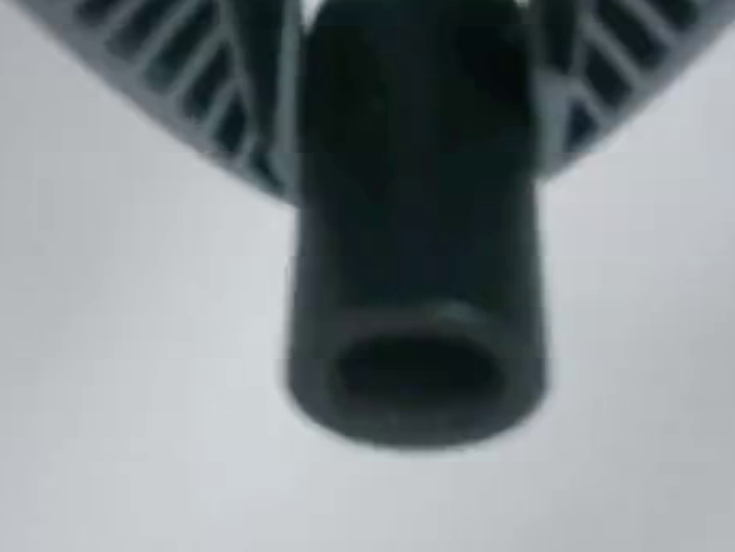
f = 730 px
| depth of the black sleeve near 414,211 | 10.3 cm |
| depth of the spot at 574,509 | 23.6 cm |
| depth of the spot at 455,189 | 10.5 cm |
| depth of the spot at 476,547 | 23.2 cm |
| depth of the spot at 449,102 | 11.3 cm |
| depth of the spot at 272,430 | 24.8 cm |
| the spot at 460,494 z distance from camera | 23.8 cm |
